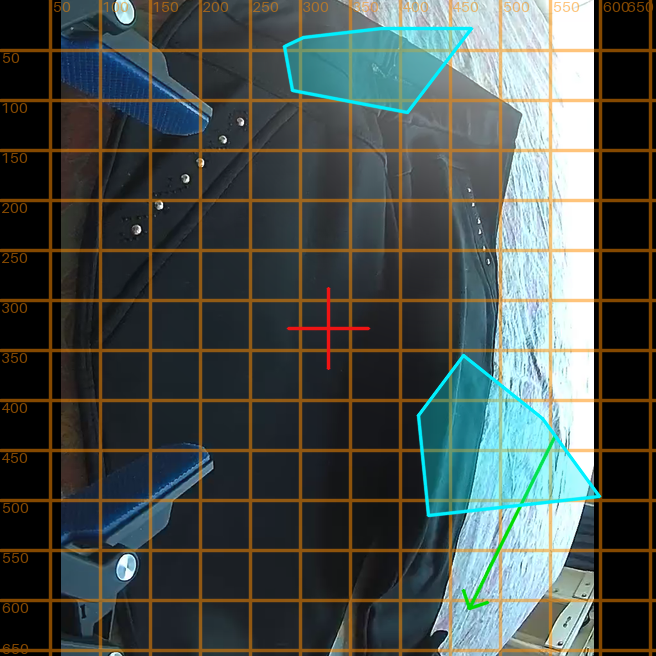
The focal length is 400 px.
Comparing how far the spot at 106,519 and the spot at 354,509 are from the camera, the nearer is the spot at 106,519.
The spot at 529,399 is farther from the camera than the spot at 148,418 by 38.7 cm.
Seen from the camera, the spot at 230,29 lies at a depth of 17.1 cm.
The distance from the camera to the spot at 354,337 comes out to 25.6 cm.
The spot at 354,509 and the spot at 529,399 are 41.0 cm apart.
